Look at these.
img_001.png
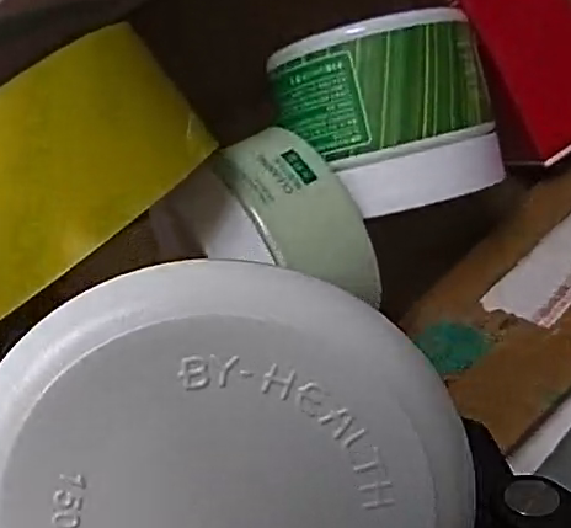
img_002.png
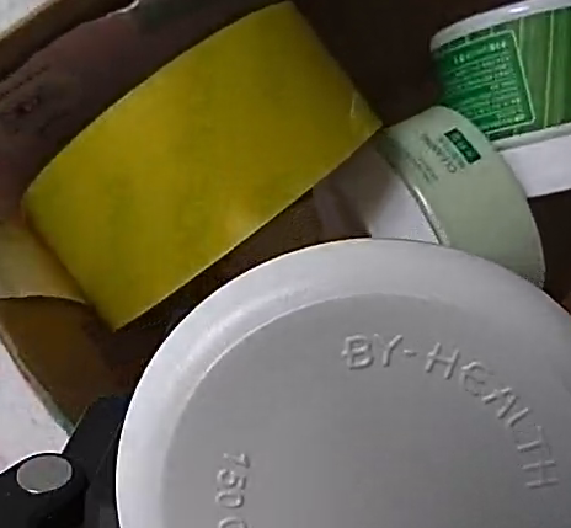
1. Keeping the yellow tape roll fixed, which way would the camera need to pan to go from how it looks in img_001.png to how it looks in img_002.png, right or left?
Left.
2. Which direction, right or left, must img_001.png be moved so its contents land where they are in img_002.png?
Right.
